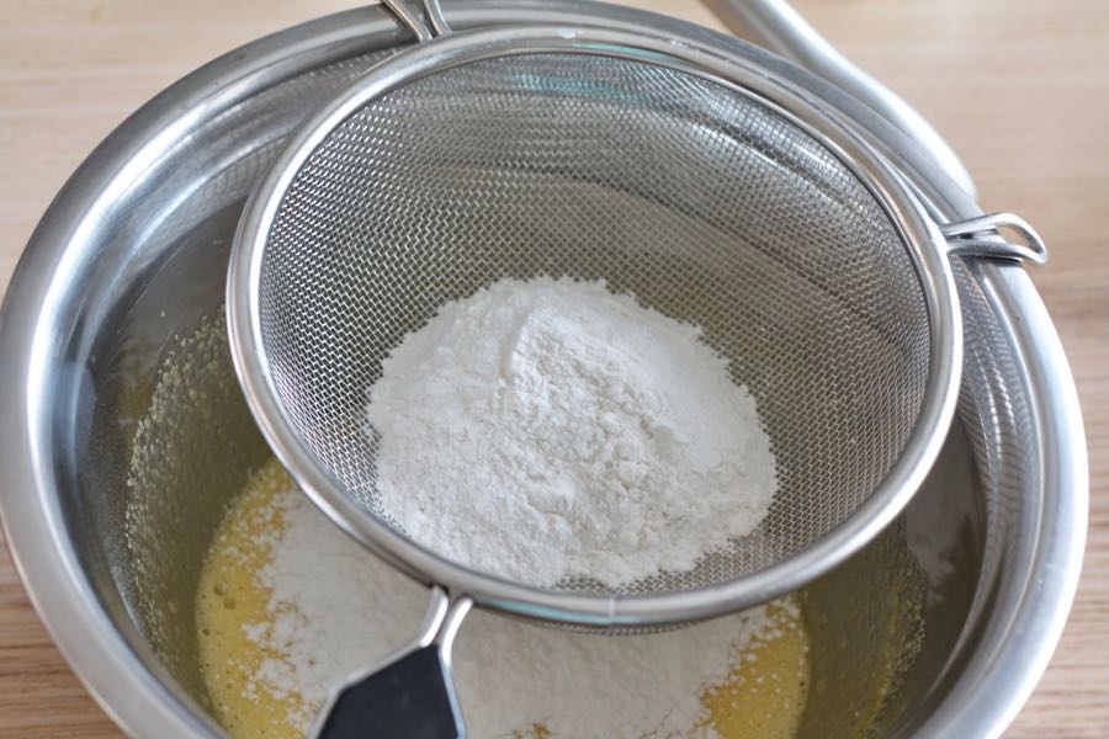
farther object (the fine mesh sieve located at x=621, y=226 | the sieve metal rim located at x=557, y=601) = fine mesh sieve
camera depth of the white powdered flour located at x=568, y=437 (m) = 0.464
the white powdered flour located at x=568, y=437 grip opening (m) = 0.111
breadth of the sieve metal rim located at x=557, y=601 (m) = 0.186
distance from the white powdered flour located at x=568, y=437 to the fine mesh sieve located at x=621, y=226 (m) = 0.090
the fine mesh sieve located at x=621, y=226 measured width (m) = 0.193
